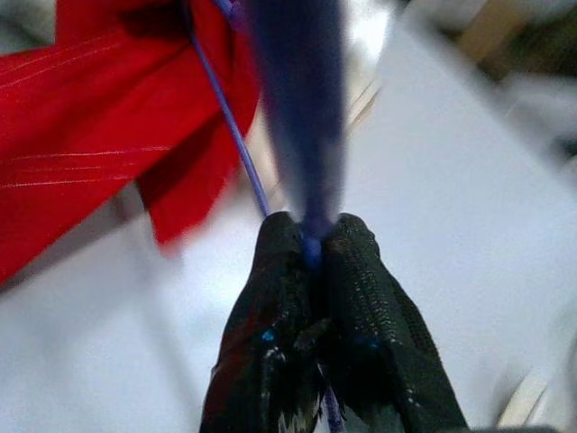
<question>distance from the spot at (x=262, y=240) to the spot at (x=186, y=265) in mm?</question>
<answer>145 mm.</answer>
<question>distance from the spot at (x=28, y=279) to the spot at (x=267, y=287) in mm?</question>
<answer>174 mm.</answer>
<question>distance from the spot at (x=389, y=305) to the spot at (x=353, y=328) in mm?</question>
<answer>8 mm.</answer>
